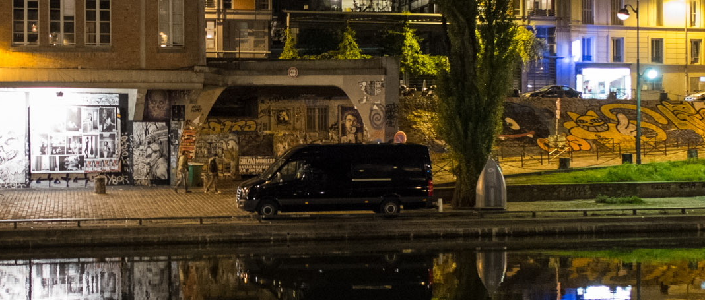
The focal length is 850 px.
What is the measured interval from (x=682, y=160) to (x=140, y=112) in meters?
21.0

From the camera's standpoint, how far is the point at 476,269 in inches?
687

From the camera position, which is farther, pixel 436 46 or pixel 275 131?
pixel 436 46

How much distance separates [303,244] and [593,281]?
23.1 feet

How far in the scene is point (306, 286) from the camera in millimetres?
15452

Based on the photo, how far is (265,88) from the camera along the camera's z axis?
35.9m

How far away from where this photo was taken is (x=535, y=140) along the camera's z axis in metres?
41.0

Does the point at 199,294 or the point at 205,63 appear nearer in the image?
the point at 199,294

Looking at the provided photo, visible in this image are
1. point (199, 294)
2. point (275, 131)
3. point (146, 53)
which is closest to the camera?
point (199, 294)

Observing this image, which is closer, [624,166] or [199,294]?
[199,294]

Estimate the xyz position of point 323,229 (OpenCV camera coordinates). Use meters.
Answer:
(-0.73, 1.95, 21.21)

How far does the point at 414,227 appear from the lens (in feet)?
71.0

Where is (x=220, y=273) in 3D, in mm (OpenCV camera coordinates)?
(-2573, 2416, 16560)

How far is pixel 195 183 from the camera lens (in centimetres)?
2954

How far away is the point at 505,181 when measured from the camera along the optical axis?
29424 mm

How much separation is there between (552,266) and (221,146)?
60.6 feet

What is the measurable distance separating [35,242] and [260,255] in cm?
530

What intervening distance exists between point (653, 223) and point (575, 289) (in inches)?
338

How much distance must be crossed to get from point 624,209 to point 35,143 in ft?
64.9

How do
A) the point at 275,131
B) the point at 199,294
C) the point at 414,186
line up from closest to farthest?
the point at 199,294 → the point at 414,186 → the point at 275,131

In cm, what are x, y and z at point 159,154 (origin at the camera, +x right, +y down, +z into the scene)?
(-709, 18, 3079)

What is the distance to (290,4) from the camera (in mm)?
69457

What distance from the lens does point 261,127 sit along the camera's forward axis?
117ft
